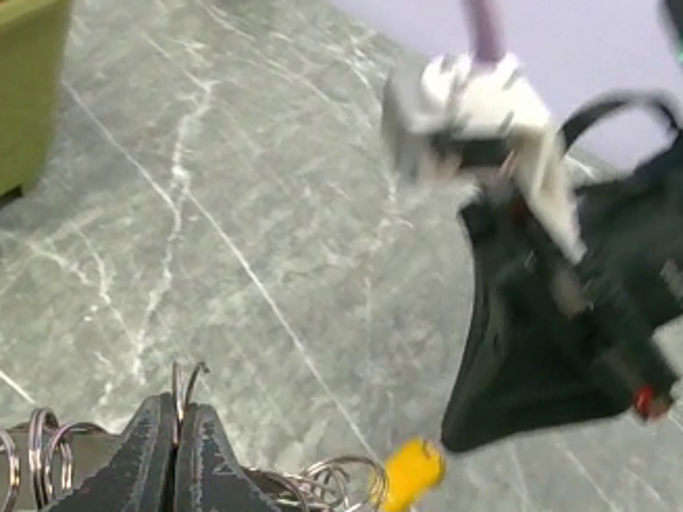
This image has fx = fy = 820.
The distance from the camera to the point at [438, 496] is 48.1 cm.
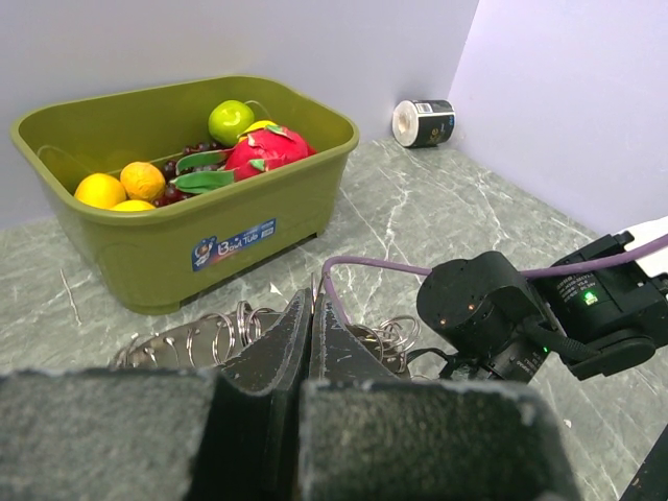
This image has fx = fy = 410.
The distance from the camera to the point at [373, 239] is 66.3 cm.
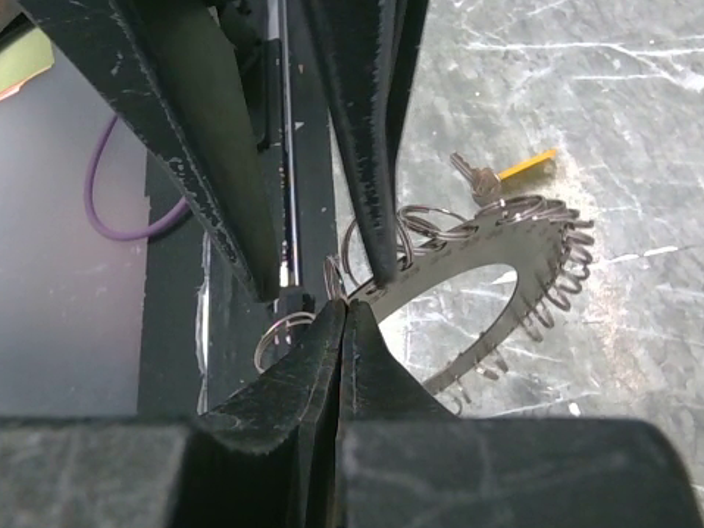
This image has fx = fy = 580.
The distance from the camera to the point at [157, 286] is 44.7 cm.
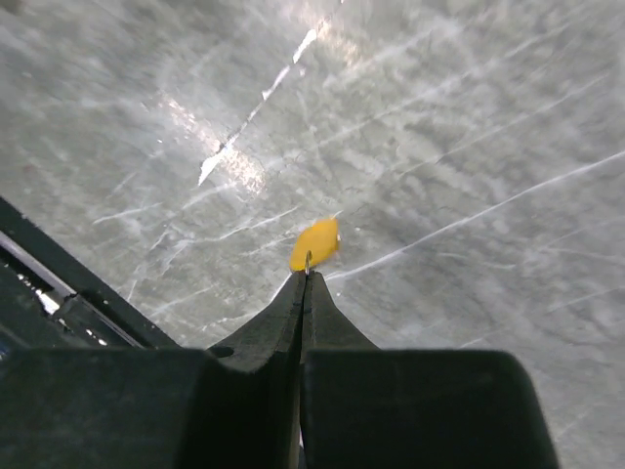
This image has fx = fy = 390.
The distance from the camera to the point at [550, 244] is 22.3 cm.
